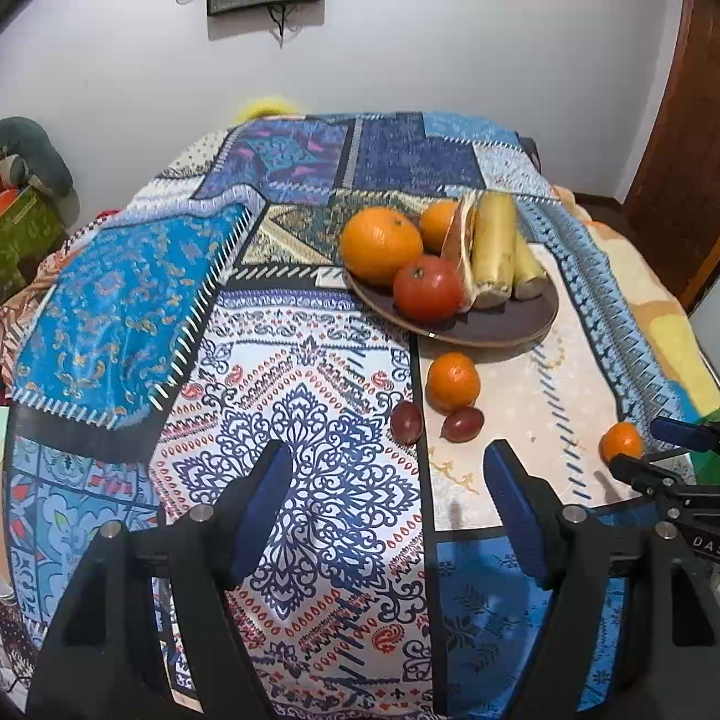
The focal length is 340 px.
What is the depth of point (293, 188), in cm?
39.3
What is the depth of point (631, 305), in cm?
31.6
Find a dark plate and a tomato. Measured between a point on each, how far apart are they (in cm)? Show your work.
Dark plate: at (505, 328), depth ≈ 26.1 cm
Tomato: at (426, 288), depth ≈ 22.5 cm
Gap in the image plane ≈ 7.2 cm
Depth gap = 26.1 - 22.5 = 3.6 cm
Straight-line distance = √(gap in the image plane² + depth gap²) = √(7.2² + 3.6²) = 8.0 cm
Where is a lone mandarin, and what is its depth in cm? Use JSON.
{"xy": [620, 442], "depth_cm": 19.2}
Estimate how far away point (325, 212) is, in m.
0.370
